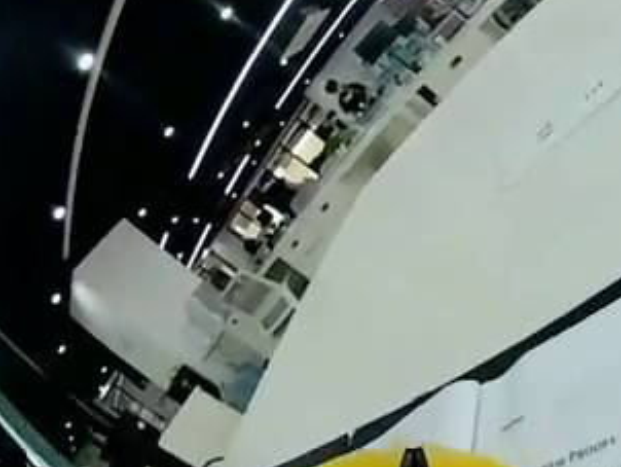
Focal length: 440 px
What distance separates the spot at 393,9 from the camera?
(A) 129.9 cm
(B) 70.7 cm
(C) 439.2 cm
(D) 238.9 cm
C
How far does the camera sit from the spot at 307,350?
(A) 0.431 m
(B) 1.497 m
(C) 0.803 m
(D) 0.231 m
A
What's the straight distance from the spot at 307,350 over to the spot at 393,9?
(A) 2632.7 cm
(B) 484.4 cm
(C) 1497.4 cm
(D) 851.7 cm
B
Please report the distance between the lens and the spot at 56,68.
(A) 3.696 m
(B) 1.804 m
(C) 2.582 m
C
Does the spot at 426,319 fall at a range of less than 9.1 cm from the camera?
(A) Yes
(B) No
B
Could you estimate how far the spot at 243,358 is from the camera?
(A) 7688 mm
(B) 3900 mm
B
